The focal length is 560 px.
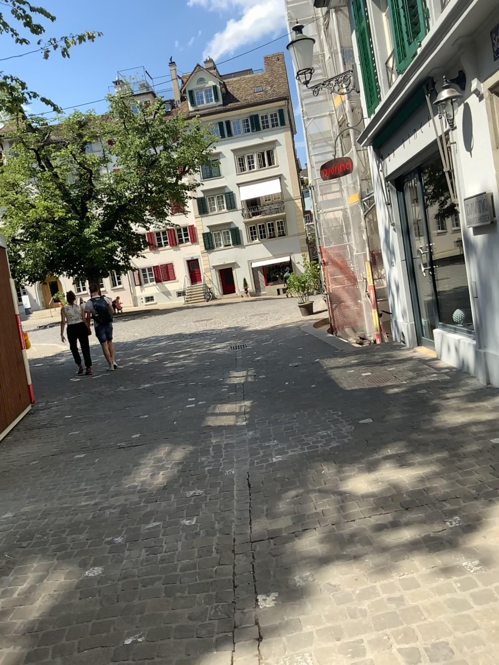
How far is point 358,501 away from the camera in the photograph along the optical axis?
10.7ft

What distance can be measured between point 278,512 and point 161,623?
3.59 ft

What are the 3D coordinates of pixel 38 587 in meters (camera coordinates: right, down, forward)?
(-1.09, 1.33, 2.87)

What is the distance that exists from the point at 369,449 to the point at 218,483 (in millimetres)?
1127

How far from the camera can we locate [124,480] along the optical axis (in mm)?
4262

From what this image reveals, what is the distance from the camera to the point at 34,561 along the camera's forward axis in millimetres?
3166

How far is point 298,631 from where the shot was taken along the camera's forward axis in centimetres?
220

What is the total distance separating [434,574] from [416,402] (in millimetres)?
2732

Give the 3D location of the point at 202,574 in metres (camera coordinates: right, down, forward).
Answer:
(-0.24, 1.22, 2.77)

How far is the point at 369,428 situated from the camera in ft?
14.9

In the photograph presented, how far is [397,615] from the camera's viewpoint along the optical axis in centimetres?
217

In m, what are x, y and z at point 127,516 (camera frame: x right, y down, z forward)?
(-0.80, 1.21, 3.60)

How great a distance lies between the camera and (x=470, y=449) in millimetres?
3652

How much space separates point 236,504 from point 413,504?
1.12 meters

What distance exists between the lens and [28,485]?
4406mm

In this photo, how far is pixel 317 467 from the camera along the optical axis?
12.9ft
